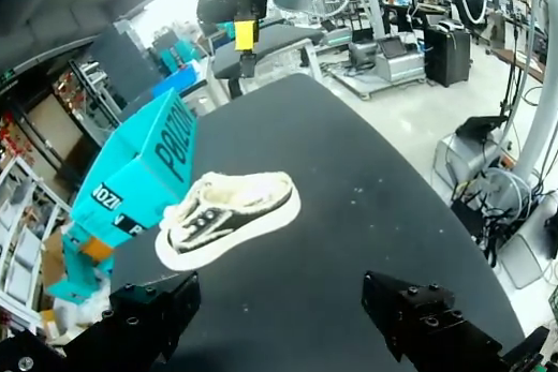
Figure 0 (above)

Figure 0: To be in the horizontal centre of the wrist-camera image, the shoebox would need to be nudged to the right.
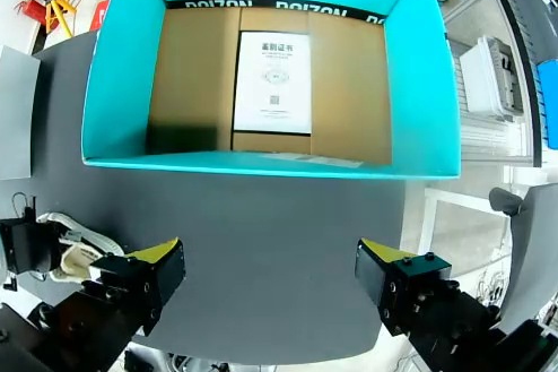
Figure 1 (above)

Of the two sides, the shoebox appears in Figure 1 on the right.
